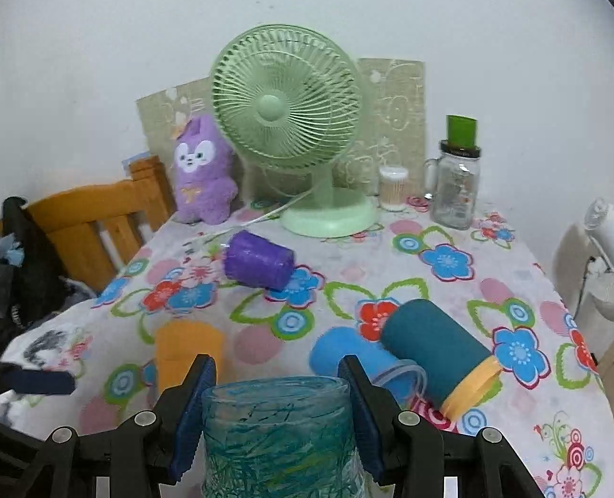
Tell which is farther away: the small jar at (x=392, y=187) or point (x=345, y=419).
The small jar at (x=392, y=187)
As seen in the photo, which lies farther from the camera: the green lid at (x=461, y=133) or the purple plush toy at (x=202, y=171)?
The purple plush toy
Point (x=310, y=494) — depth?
5.9 cm
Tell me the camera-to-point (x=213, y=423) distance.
7.2 cm
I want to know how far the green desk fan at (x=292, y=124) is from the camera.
33.6 cm
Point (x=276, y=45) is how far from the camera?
28.6 cm
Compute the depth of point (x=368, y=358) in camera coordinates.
19.1 cm
